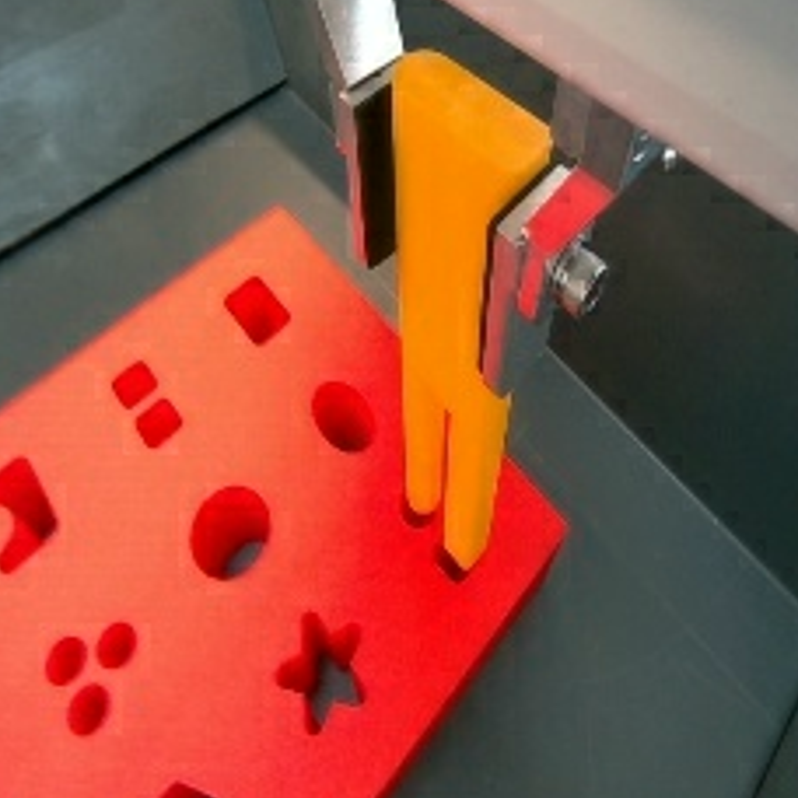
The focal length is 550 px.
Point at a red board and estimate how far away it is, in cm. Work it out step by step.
Position in the image: (138, 673)
Edge pixels: (24, 393), (382, 791)
Span in pixels = √((382 − 24)² + (791 − 393)²) = 535 px
True span ≈ 23.2 cm
Distance = focal length × true span ÷ span in pixels = 550 × 23.2 ÷ 535 = 23.9 cm
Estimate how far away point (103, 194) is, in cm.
41.2
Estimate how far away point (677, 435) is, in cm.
32.2
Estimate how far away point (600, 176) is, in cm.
9.8
